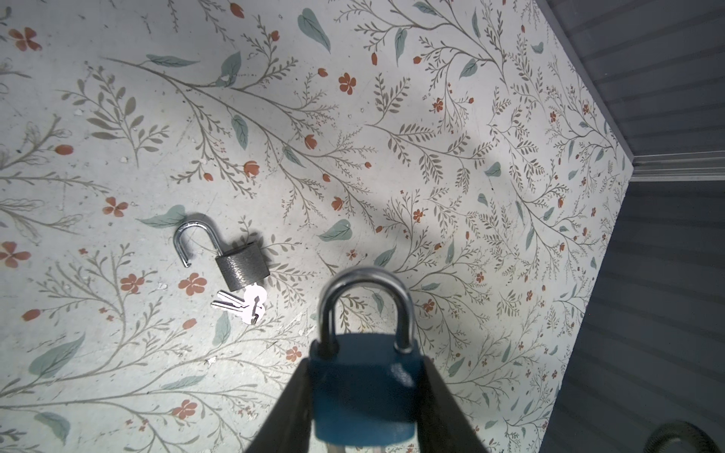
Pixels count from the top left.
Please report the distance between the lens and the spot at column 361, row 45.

Approximately 22.9 cm

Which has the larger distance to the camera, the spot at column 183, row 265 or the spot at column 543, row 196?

The spot at column 543, row 196

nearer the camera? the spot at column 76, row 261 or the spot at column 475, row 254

The spot at column 76, row 261

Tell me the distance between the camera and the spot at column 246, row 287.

Approximately 20.8 cm

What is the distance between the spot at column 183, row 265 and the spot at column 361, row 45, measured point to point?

Approximately 22.7 cm

